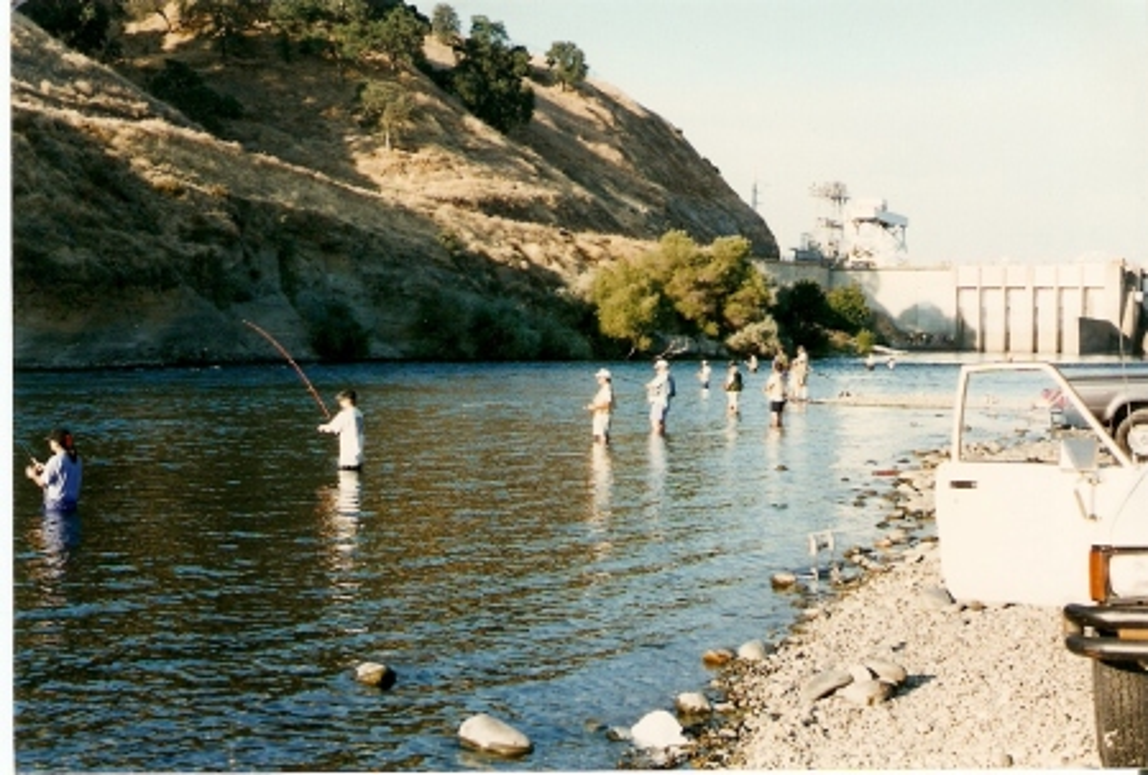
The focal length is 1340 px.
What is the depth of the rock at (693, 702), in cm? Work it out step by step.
Opposite edges: (674, 704), (711, 703)
Physical span ≈ 28.9 cm
Apparent span = √((711 - 674)² + (704 - 703)²) = 37 px
Distance = focal length · physical span / apparent span = 1340 · 28.9 / 37 = 1046.6 cm
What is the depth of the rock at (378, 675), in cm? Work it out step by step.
Opposite edges: (354, 670), (396, 679)
Physical span ≈ 35.6 cm
Apparent span = √((396 - 354)² + (679 - 670)²) = 43 px
Distance = focal length · physical span / apparent span = 1340 · 35.6 / 43 = 1109.4 cm
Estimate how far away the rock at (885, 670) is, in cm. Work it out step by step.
Opposite edges: (862, 661), (907, 678)
Physical span ≈ 37.8 cm
Apparent span = √((907 - 862)² + (678 - 661)²) = 48 px
Distance = focal length · physical span / apparent span = 1340 · 37.8 / 48 = 1055.2 cm
